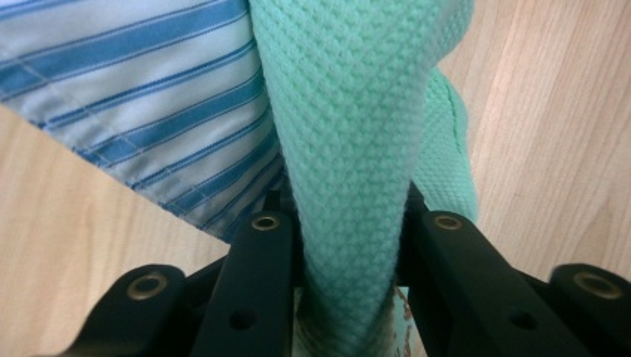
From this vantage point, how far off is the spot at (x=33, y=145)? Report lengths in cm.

roughly 16.7 centimetres

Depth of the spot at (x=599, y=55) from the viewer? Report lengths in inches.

roughly 5.7 inches

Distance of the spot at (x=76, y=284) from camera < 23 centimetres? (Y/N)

Y

